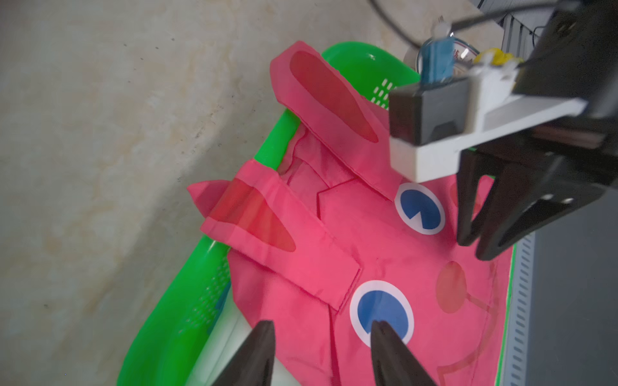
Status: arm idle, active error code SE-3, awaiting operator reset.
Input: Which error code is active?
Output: The active error code is SE-3.
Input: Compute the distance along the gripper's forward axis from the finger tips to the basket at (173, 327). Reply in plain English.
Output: It's 2.6 cm.
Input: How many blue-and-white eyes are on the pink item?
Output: Two
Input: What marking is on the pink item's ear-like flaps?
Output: Each flap has a darker red, pointed oval patch on it.
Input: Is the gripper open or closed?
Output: The gripper is open.
